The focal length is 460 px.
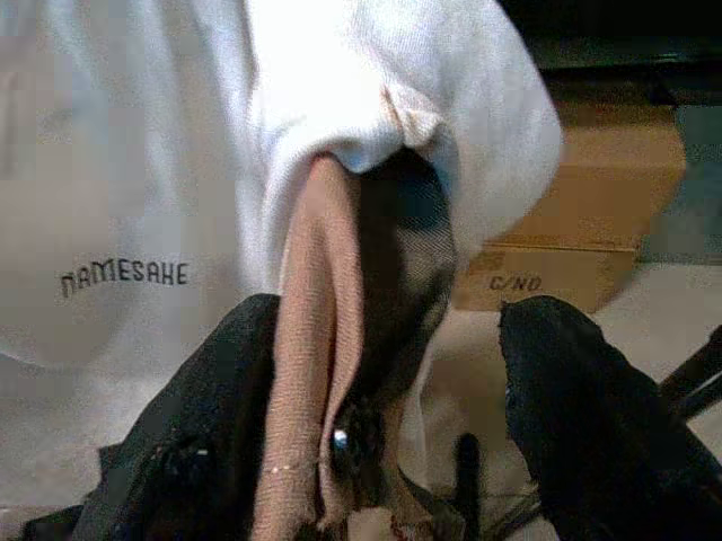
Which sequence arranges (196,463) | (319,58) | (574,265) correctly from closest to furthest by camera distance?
(196,463) < (319,58) < (574,265)

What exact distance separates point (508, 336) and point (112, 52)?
0.195 meters

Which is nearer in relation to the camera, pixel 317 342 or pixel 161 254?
pixel 317 342

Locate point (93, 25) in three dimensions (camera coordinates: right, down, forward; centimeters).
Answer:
(-10.8, -9.6, 18.2)

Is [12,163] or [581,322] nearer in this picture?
[581,322]

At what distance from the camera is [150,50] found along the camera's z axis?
19.7cm

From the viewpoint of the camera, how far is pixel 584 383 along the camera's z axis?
0.072 m

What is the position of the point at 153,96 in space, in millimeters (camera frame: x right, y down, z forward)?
(-95, -78, 209)

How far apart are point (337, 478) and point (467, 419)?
2.893 feet

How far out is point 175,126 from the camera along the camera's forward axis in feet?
0.728

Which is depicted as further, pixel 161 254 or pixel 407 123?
pixel 161 254

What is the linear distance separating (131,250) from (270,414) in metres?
0.211

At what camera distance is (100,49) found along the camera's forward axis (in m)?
0.188

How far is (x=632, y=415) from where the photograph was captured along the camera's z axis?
65mm

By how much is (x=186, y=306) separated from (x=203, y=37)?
0.150 m

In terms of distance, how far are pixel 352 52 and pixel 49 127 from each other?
0.150 meters

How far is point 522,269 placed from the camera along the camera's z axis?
0.876m

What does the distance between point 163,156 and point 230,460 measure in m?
0.202

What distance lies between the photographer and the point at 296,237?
0.087 meters

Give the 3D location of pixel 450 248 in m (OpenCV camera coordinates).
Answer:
(0.021, -0.004, 0.108)

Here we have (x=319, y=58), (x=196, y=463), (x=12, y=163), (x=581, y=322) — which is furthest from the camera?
(x=12, y=163)

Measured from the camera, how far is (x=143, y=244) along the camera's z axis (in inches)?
9.69

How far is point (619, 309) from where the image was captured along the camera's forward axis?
3.314ft
